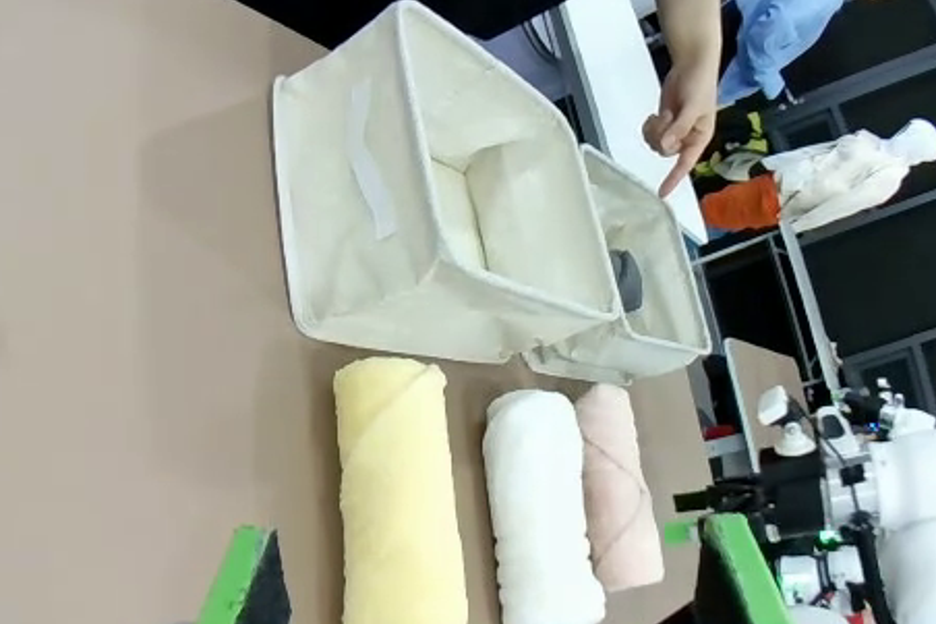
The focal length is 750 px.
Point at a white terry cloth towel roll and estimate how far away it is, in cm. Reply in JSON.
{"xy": [553, 593], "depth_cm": 57.1}
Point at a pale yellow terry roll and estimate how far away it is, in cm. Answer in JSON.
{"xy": [406, 608], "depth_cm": 42.7}
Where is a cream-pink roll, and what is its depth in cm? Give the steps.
Position in the image: (618, 500)
Edge pixels: (600, 384), (632, 587)
Size in the image = sqrt((632 - 600)^2 + (587 - 384)^2) = 206 px
True size: about 21.3 cm
Distance = focal length * true size / size in the image = 750 * 21.3 / 206 = 77.5 cm
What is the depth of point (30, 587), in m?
0.30
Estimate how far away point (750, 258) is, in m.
4.31
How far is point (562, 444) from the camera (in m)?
0.62
